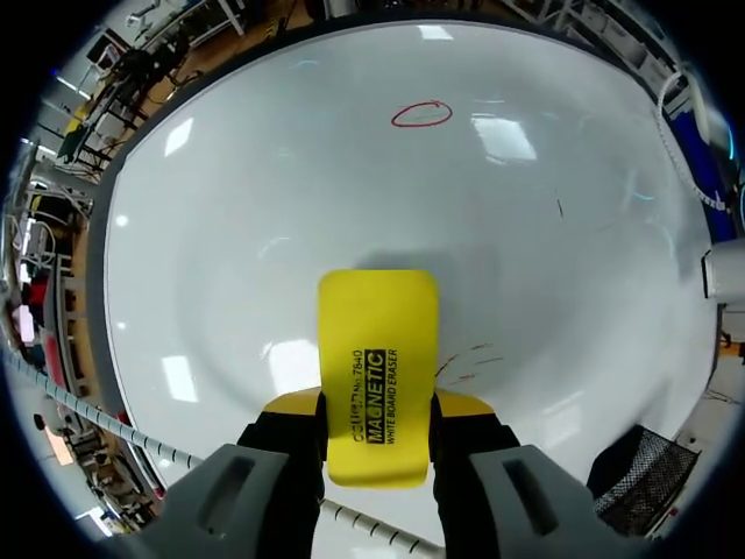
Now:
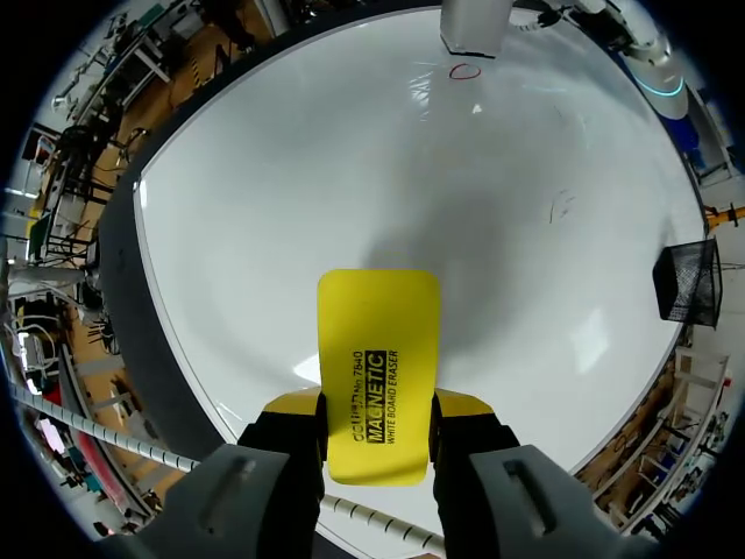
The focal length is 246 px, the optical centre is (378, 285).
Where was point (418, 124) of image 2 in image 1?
[298, 196]
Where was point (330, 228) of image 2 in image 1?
[187, 298]
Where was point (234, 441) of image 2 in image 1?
[130, 412]
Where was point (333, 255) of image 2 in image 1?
[184, 324]
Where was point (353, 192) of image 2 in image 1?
[208, 270]
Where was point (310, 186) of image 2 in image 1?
[186, 248]
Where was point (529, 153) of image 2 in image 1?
[450, 273]
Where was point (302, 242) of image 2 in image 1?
[171, 300]
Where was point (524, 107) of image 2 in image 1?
[494, 187]
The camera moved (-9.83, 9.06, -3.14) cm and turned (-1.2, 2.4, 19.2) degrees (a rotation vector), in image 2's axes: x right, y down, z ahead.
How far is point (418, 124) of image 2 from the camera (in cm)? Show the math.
In image 1: (298, 196)
Lens distortion: too large to triangulate
Depth by eye ≈ 16.0 cm
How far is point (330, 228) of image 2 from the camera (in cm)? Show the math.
In image 1: (187, 298)
Lens distortion: too large to triangulate
Depth by eye ≈ 16.2 cm
